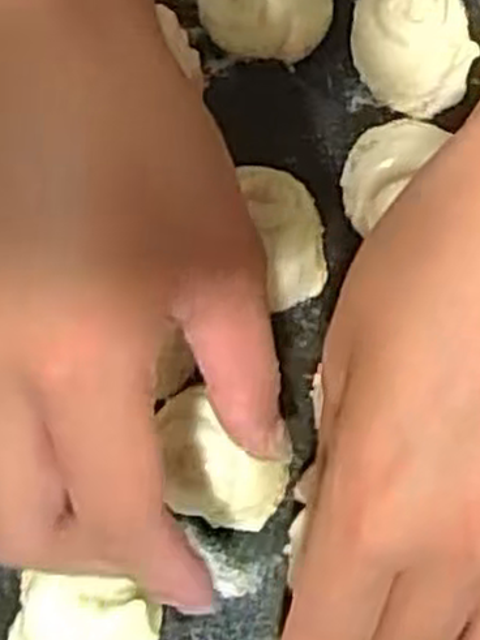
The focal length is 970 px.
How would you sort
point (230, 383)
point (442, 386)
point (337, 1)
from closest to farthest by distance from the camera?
point (442, 386)
point (230, 383)
point (337, 1)

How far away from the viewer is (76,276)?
216mm

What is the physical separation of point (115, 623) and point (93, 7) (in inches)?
6.89

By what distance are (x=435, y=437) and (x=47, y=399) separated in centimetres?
8.3

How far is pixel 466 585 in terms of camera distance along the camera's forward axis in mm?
216

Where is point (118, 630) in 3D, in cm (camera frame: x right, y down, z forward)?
(-3.5, 8.9, 29.6)

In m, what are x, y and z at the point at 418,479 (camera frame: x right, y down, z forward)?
(0.038, 0.033, 0.208)

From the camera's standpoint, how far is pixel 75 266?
0.22 m

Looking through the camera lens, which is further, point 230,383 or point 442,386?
point 230,383

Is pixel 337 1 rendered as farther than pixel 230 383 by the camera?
Yes

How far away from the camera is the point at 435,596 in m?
0.22

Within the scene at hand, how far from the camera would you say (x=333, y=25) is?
0.35 meters

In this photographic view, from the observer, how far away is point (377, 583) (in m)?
0.22

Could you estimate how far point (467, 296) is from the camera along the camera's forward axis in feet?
0.69

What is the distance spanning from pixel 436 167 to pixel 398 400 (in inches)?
2.27

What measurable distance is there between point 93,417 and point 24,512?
0.119ft

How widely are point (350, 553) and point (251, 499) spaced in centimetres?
9.6

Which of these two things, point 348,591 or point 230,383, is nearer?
point 348,591

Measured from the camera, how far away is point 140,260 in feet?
0.73

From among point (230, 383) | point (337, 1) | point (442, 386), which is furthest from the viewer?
point (337, 1)

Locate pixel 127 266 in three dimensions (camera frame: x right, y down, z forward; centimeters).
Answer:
(-2.5, -1.2, 22.2)

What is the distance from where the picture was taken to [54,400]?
21.5 centimetres

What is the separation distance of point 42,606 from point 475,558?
0.478 feet
